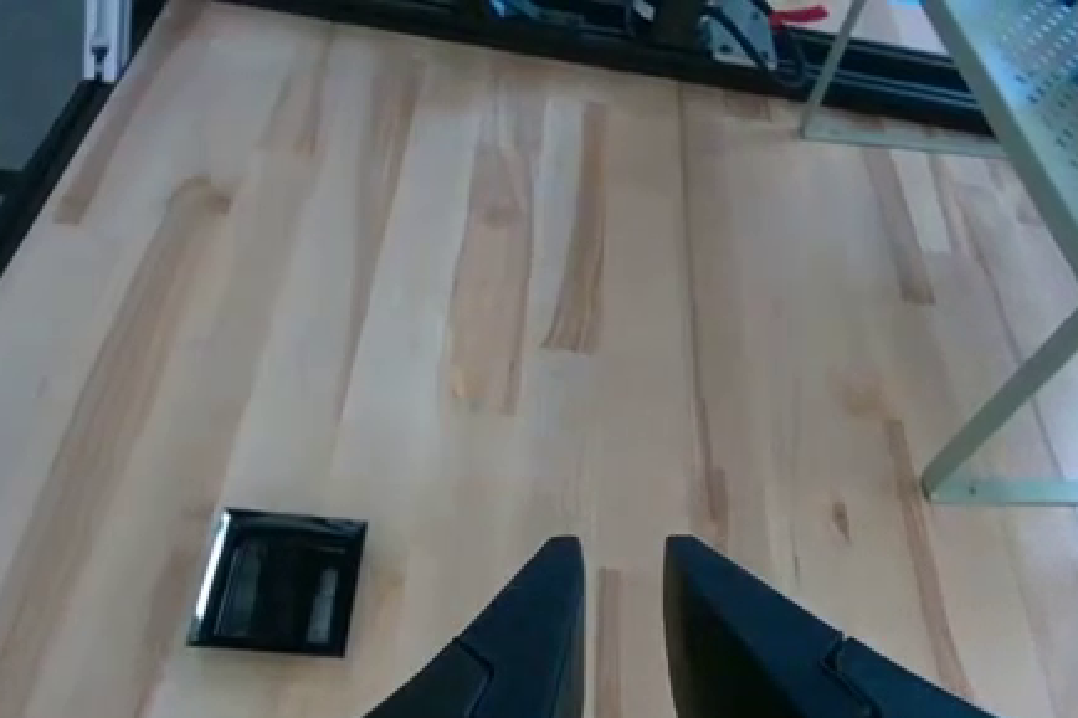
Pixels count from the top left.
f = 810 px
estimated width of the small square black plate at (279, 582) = 2.4 inches
